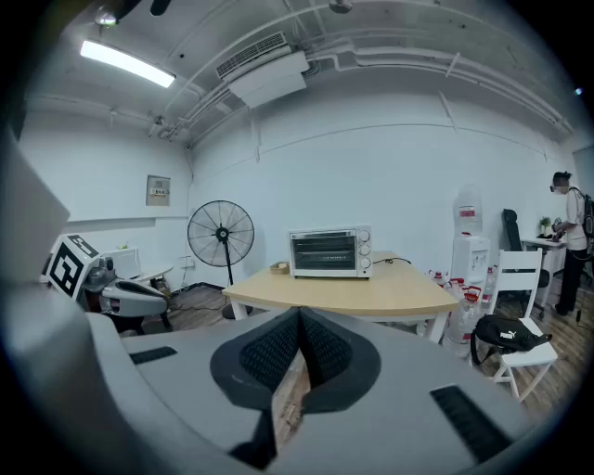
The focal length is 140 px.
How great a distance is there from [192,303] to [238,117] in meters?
3.321

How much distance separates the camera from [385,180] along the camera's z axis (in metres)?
1.288

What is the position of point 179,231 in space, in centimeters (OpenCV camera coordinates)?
(-235.7, -13.7, 228.7)

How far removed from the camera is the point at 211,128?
200.0 centimetres

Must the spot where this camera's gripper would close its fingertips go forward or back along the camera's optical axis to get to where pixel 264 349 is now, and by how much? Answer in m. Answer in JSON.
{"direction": "back", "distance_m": 0.045}

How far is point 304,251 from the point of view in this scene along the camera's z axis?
2.483ft

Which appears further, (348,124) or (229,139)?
(229,139)

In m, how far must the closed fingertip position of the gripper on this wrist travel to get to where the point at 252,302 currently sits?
0.571

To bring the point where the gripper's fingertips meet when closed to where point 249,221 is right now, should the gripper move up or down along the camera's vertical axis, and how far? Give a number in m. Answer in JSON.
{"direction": "up", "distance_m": 0.261}

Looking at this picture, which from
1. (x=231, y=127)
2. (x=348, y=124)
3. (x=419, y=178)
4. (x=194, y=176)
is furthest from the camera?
(x=194, y=176)

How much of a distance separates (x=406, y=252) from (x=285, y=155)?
6.102 feet

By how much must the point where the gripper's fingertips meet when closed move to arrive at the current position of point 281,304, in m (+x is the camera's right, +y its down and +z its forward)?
(-0.061, 0.211, 0.418)

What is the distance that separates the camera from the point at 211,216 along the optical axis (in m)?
1.505

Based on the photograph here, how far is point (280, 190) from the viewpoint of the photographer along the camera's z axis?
173.7cm

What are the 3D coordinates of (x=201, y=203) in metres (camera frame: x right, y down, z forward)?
(-1.861, -0.669, 2.346)

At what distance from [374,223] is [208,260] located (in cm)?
195.9

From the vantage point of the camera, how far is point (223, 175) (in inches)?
83.07

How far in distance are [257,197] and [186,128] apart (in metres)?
2.295

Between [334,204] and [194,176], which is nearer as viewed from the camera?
[334,204]

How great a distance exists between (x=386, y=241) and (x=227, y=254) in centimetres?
184.2

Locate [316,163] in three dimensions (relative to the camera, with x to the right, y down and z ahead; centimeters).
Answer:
(20.6, -89.1, 154.9)

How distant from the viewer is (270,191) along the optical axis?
5.881 ft

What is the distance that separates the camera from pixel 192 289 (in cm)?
238.1

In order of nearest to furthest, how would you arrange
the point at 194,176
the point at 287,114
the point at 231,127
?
the point at 287,114 < the point at 231,127 < the point at 194,176

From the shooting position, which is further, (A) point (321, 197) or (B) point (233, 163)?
(B) point (233, 163)

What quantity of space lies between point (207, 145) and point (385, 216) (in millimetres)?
3365

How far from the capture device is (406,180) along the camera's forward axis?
120.8cm
